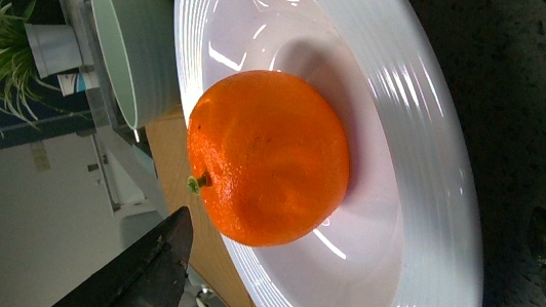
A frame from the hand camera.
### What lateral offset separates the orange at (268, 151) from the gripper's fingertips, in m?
For the orange at (268, 151): 0.026 meters to the left.

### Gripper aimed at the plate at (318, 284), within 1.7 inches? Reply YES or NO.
NO

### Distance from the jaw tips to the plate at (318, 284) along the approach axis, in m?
About 0.055 meters along the axis.

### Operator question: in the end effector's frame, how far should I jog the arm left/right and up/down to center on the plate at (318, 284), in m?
To line the gripper up with the plate at (318, 284) in its own frame, it should move 0.008 meters to the left and 0.093 meters down.

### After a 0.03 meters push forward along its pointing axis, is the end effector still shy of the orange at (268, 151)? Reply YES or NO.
YES

